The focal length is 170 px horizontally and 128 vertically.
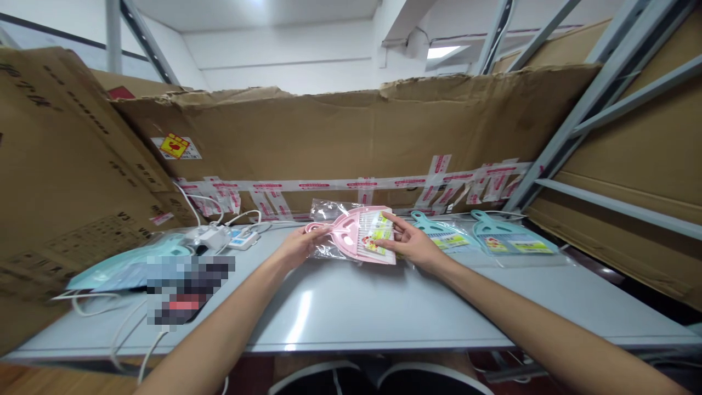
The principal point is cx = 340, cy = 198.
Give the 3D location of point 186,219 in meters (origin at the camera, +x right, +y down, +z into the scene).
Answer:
(-0.535, 0.095, 0.606)

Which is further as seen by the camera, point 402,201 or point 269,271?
point 402,201

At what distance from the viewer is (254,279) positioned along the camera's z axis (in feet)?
1.04

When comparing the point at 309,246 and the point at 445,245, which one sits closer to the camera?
the point at 309,246

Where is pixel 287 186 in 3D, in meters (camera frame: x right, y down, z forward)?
(-0.148, -0.044, 0.494)

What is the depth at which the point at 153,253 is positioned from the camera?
17.33 inches

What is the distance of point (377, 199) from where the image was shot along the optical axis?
0.53 metres

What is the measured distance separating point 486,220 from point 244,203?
75.4cm

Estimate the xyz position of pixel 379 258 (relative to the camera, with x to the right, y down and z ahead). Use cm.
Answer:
(7.9, 16.0, 35.1)

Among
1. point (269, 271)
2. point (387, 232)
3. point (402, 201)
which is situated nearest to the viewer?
point (269, 271)

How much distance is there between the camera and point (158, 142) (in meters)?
0.43

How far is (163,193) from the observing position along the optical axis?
0.53m

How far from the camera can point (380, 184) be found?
0.49 m

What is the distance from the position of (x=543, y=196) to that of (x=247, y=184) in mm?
861

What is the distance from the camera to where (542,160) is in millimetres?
447

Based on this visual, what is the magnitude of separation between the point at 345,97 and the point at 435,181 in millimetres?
354

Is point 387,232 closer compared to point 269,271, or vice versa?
point 269,271

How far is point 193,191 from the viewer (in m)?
0.54

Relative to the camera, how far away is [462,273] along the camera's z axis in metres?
0.30

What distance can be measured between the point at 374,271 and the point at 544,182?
56.6 cm

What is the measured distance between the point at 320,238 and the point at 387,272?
0.614 ft

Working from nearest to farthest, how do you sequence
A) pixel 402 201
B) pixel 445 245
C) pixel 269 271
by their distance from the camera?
1. pixel 269 271
2. pixel 445 245
3. pixel 402 201

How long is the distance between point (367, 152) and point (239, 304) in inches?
18.42
